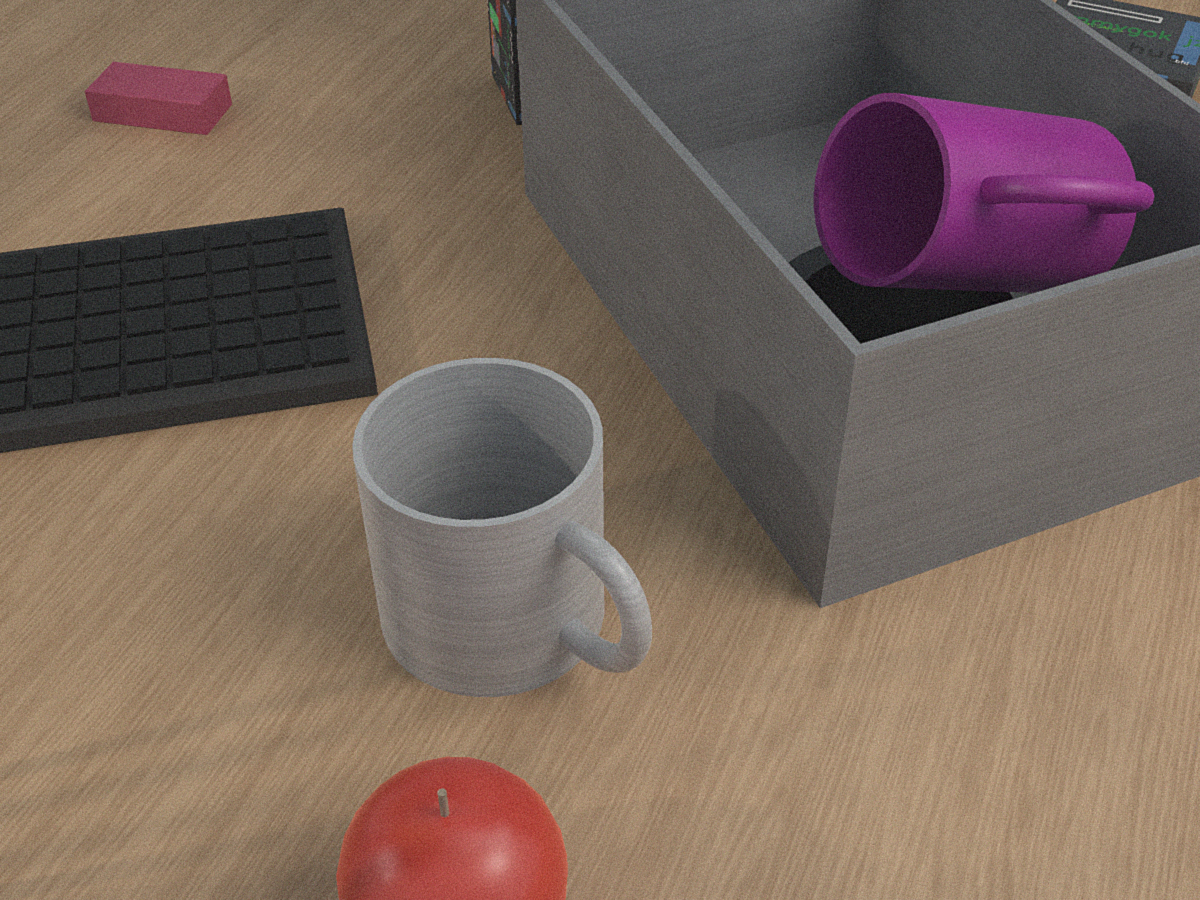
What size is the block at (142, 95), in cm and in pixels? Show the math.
True size ≈ 7.5 cm
Edge pixels: (86, 89), (230, 106)
Size in the image = √((230 − 86)² + (106 − 89)²) = 145 px
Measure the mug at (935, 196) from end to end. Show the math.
True size ≈ 12.3 cm
Edge pixels: (815, 180), (1133, 224)
Size in the image = √((1133 − 815)² + (224 − 180)²) = 321 px
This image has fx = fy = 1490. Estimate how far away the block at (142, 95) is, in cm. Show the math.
Depth = focal length × true size / size in the image = 1490 × 7.5 / 145 = 77.1 cm
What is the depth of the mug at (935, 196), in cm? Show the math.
Depth = focal length × true size / size in the image = 1490 × 12.3 / 321 = 57.1 cm
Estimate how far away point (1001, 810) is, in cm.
48.6
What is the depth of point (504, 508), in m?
0.570
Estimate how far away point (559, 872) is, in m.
0.425
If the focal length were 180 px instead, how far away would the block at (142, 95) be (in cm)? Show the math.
Depth = focal length × true size / size in the image = 180 × 7.5 / 145 = 9.3 cm
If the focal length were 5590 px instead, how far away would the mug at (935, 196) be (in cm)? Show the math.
Depth = focal length × true size / size in the image = 5590 × 12.3 / 321 = 214.2 cm
